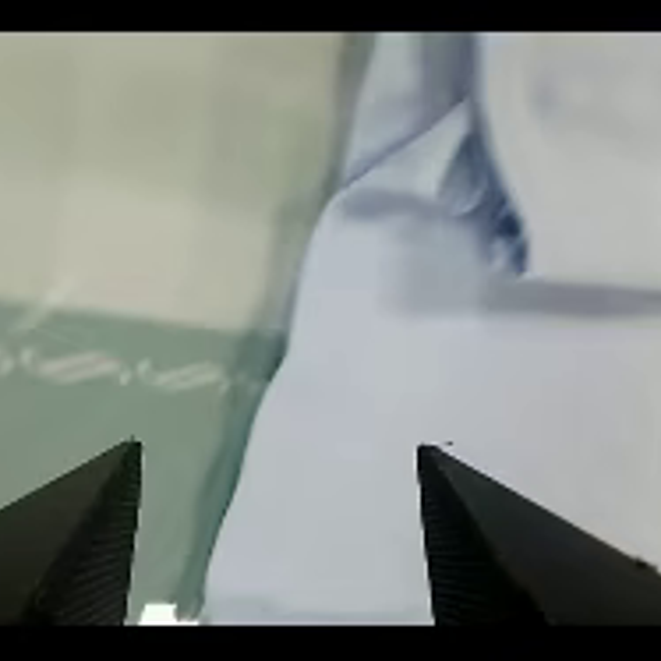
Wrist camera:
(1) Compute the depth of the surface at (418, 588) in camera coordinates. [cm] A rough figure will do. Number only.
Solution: 35
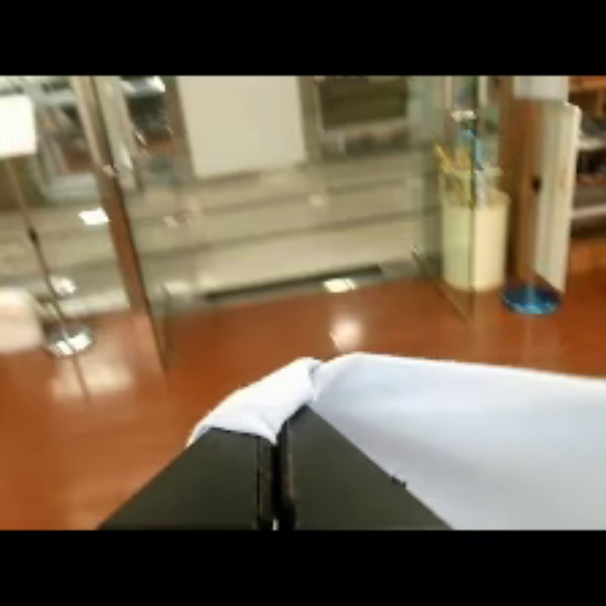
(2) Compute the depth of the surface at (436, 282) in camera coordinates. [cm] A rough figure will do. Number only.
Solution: 278
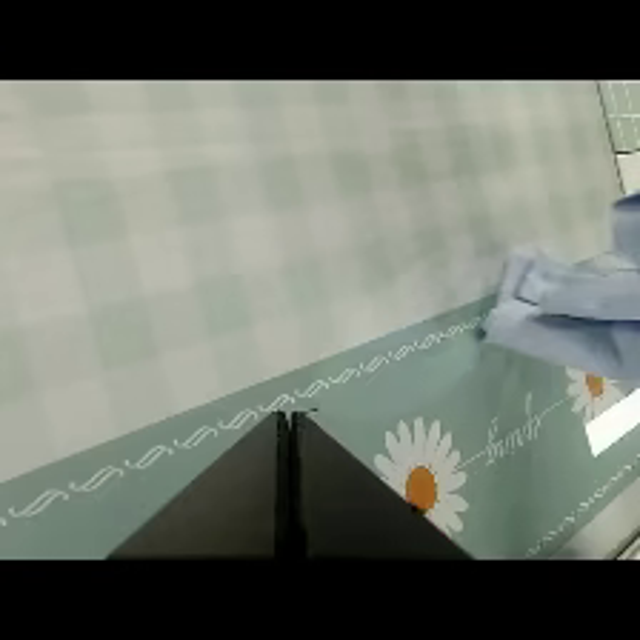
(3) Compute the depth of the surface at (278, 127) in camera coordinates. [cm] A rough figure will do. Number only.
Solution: 53
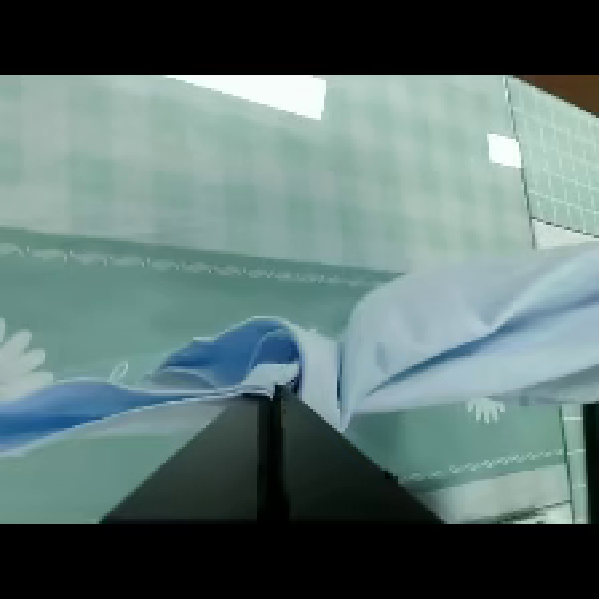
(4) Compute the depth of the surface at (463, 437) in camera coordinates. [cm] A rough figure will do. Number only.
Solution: 80
